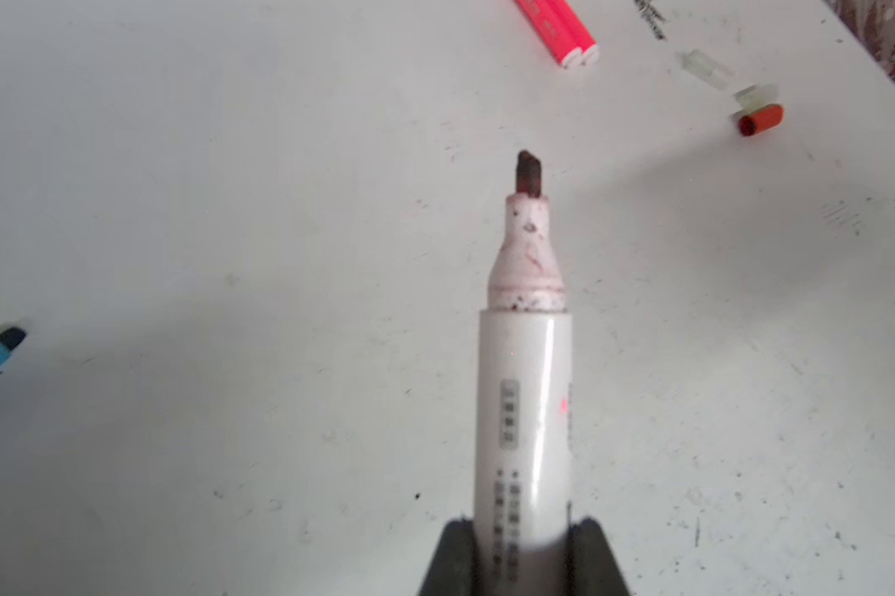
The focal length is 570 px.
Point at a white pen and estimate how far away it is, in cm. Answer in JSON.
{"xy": [523, 410], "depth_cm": 7.8}
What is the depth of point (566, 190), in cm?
32.7
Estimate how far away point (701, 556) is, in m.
0.251
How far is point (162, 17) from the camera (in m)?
0.275
